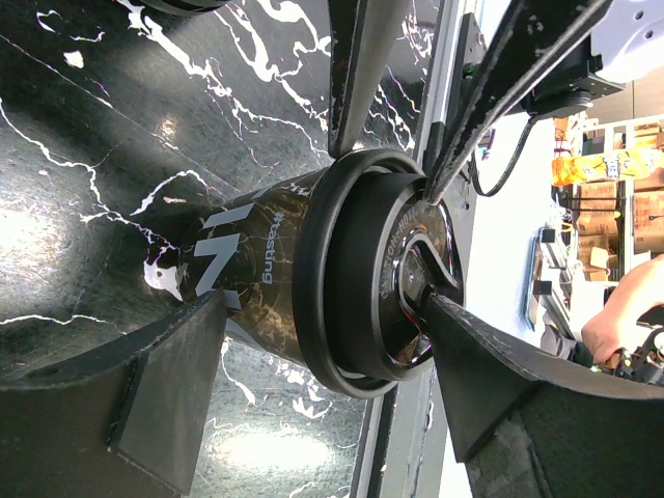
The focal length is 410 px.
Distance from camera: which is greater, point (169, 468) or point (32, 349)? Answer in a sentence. The more distant is point (32, 349).
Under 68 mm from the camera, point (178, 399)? no
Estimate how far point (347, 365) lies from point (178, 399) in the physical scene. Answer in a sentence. It's about 50 mm.
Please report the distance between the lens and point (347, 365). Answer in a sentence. Point (347, 365) sits about 127 mm away.
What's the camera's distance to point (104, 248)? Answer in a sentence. That's 162 mm.
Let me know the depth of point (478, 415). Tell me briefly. 100 mm or so.
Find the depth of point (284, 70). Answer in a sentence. That's 244 mm.
